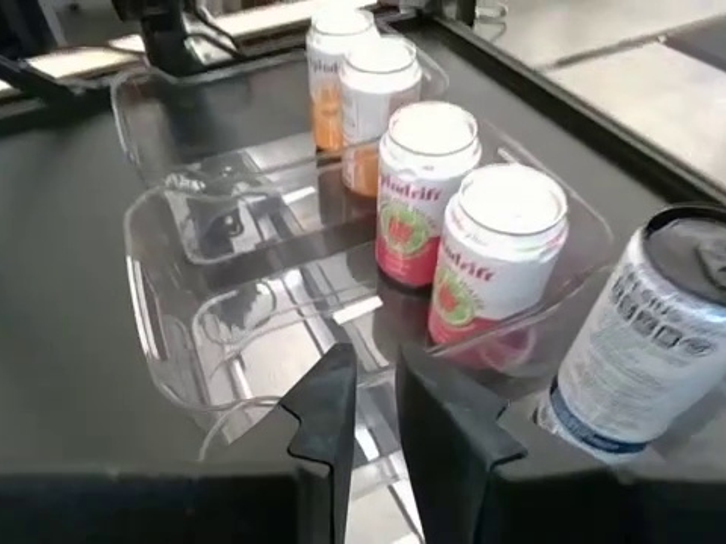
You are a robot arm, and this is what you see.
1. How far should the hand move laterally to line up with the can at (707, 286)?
right by 125 mm
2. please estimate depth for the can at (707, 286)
175 mm
